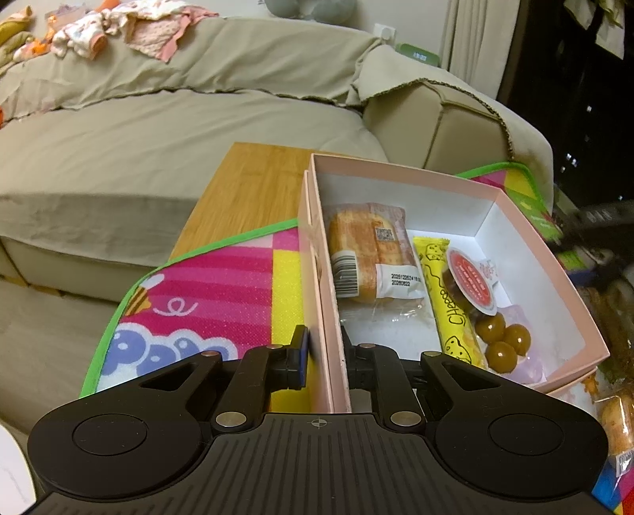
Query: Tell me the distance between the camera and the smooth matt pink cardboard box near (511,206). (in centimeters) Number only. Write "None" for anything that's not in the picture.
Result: 23
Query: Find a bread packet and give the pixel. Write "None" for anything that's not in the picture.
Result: (371,254)
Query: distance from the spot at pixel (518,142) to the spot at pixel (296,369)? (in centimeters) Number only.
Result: 49
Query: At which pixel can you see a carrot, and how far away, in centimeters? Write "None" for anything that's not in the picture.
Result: None
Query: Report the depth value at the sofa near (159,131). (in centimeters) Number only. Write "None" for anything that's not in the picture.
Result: 53
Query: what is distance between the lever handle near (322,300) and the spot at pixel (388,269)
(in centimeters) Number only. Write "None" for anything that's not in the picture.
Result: None
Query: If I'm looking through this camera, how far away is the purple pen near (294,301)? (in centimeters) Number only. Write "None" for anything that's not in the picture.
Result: None
